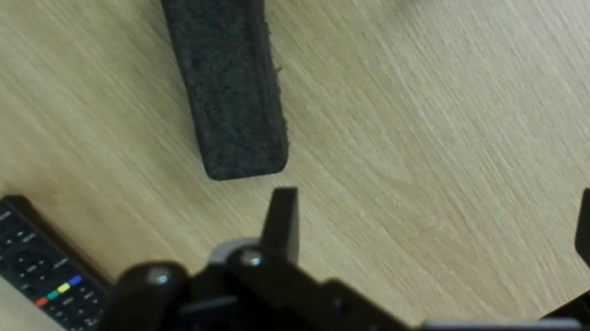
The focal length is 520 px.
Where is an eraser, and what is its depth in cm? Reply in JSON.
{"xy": [224, 71], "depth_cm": 29.0}
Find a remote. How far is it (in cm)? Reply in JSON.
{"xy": [34, 271], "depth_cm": 35.0}
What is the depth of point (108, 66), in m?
0.318
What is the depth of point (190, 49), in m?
0.284
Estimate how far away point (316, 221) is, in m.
0.368
